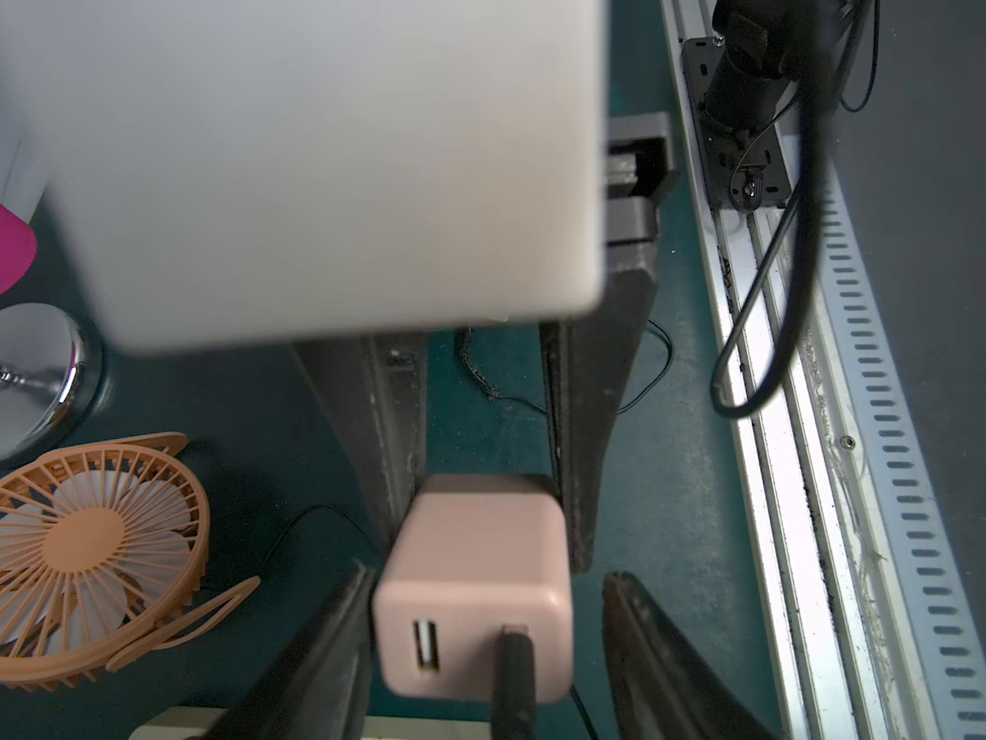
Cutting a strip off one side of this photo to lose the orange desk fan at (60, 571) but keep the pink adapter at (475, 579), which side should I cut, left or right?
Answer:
Left.
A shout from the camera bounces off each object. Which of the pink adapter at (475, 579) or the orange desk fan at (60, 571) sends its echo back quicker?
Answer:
The pink adapter.
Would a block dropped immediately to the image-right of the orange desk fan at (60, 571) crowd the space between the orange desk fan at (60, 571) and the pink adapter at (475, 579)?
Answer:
Yes.
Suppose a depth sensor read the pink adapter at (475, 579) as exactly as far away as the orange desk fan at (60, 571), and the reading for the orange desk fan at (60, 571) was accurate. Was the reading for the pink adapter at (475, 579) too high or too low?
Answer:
Too high.
